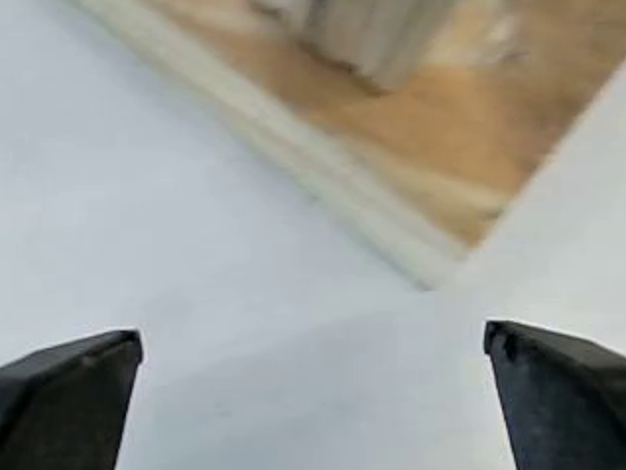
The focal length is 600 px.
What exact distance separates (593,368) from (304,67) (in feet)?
0.272

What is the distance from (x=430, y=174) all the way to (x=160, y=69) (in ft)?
0.236

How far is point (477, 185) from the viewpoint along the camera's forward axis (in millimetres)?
119

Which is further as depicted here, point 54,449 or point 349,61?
point 349,61

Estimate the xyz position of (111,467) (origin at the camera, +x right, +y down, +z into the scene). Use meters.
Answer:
(-0.030, 0.035, 0.088)

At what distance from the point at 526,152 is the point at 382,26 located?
40 mm

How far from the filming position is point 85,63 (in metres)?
0.151

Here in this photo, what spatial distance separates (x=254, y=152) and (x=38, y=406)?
0.088 meters

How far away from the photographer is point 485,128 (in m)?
0.123

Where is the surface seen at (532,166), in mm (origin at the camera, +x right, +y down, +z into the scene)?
(45, -14, 121)

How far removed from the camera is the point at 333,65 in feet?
0.410

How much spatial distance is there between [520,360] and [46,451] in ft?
0.213

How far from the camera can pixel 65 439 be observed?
0.074m

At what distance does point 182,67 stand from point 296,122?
0.033 m

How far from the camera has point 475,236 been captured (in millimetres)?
116

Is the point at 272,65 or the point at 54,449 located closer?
the point at 54,449

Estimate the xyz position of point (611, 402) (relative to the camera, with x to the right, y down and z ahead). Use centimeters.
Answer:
(3.3, 1.8, 6.4)

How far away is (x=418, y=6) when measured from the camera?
102 millimetres

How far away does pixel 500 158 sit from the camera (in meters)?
0.121

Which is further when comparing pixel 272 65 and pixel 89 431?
pixel 272 65

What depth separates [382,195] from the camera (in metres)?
0.123
